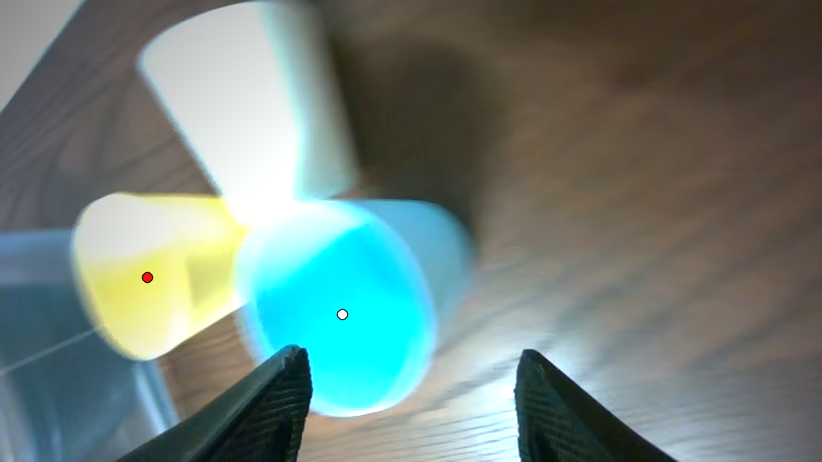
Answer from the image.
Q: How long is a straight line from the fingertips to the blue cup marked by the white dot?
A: about 3.8 inches
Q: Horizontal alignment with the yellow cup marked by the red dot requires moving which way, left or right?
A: left
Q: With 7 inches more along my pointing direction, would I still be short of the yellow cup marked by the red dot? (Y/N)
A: N
